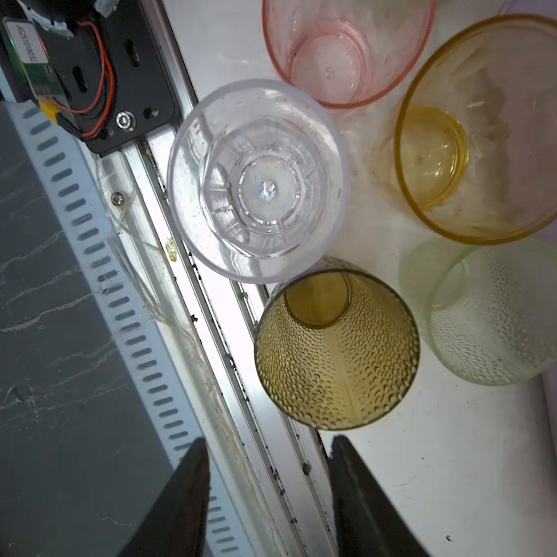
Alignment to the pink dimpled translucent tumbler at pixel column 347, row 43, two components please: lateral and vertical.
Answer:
About 49 mm right and 122 mm up.
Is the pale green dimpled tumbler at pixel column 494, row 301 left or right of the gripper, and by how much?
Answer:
From here, 145 mm right.
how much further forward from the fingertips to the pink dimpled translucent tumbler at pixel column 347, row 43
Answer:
185 mm along the approach axis.
